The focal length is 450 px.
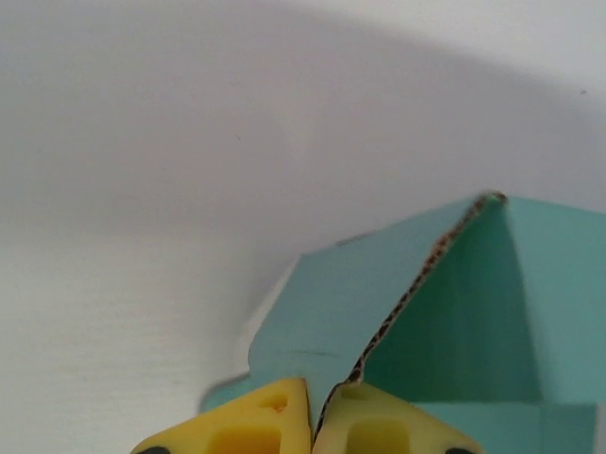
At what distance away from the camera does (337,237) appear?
0.19 meters

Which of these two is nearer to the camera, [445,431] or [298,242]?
[445,431]

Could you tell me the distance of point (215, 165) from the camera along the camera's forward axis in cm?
16.8

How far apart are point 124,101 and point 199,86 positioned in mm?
28

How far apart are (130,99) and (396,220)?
0.12 m

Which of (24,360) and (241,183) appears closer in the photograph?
(24,360)

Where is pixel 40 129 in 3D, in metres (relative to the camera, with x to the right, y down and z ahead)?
(-0.086, -0.032, 0.145)

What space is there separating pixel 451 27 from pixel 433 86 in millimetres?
33

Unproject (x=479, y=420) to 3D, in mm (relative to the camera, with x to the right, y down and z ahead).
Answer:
(88, 96, 218)

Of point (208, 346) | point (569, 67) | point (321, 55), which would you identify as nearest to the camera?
point (208, 346)

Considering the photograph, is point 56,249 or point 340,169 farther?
point 340,169

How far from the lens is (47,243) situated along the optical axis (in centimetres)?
14.5

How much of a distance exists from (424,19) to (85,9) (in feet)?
0.48

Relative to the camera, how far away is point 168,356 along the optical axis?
15.9cm

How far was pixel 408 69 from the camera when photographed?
0.21 metres

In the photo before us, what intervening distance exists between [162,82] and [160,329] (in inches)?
3.50

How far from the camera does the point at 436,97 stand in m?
0.21

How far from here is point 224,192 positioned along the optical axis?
0.17m

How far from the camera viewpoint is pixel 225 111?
0.17 m

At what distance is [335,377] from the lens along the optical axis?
0.08 meters

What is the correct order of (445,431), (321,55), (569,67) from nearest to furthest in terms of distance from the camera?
(445,431), (321,55), (569,67)

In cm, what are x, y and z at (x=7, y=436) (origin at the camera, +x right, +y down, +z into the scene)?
(-9.3, 6.6, 13.9)

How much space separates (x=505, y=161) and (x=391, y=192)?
74 mm
